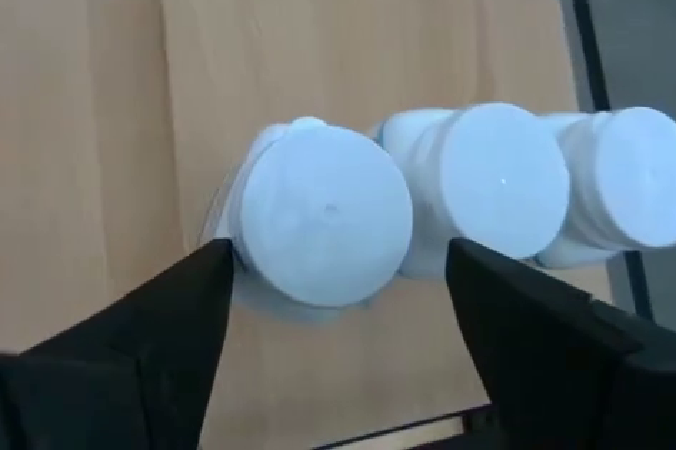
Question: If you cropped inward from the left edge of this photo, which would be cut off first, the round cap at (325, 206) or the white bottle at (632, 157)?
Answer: The round cap

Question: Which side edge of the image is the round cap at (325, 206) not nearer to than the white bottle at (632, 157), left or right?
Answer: Right

